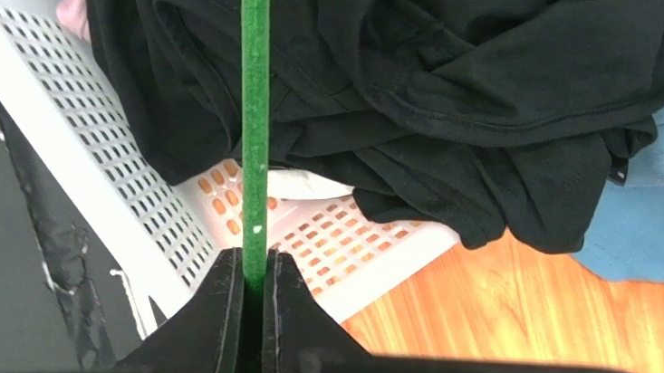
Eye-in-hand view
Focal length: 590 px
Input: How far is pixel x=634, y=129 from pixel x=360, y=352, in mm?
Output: approx. 257 millimeters
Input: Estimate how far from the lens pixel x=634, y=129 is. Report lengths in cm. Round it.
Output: approx. 29 centimeters
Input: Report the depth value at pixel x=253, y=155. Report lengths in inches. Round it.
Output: approx. 4 inches
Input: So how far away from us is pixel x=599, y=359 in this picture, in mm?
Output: approx. 437 millimeters
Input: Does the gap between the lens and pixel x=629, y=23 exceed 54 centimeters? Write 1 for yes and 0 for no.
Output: 0
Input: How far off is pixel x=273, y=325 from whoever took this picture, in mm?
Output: approx. 92 millimeters
